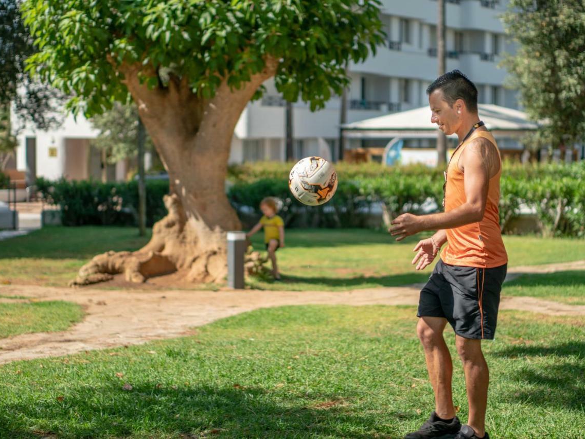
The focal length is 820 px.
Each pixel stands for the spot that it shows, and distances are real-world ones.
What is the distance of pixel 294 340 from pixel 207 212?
5419 millimetres

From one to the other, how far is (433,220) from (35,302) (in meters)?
7.21

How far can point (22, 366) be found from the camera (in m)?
6.49

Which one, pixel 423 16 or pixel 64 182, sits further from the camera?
pixel 423 16

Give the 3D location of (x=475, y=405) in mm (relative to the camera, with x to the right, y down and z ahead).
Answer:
(1015, 1029, 4541)

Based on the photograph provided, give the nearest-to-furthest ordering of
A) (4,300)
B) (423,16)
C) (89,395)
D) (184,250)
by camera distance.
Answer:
(89,395), (4,300), (184,250), (423,16)

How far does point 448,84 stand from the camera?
4611 millimetres

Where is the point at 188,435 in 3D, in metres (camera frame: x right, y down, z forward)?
(-0.61, 1.27, 4.81)

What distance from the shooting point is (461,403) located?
5545mm

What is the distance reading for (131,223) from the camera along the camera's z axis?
75.4 ft

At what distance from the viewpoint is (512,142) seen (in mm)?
46957

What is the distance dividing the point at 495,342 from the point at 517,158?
839 inches

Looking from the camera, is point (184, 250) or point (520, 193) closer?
point (184, 250)

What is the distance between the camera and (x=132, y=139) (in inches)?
1316

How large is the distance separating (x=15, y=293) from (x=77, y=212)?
11.4 meters

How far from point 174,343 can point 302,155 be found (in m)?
33.8

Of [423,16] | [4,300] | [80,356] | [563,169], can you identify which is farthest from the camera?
[423,16]

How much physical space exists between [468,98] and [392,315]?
501 cm

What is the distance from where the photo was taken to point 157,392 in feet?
18.5

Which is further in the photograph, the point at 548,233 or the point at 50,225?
the point at 50,225

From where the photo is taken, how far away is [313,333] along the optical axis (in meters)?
8.26

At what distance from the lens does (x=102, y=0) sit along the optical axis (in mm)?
10855

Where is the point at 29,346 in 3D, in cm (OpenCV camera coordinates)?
(-243, 117, 754)
